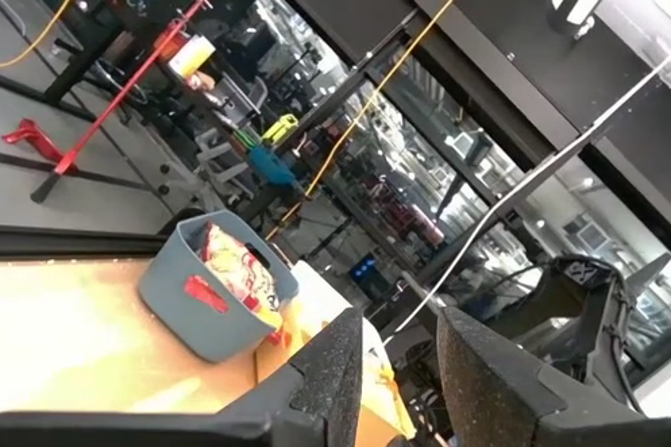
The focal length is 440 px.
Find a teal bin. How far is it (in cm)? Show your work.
Location: (216, 332)
Edges: (169, 239), (267, 333)
Size in the image = sqrt((267 - 169)**2 + (333 - 239)**2) = 136 px
Actual size ~ 13.5 cm
Distance = focal length * actual size / size in the image = 440 * 13.5 / 136 = 43.7 cm
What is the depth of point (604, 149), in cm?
322.3
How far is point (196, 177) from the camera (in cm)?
354.8
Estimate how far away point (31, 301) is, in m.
0.330
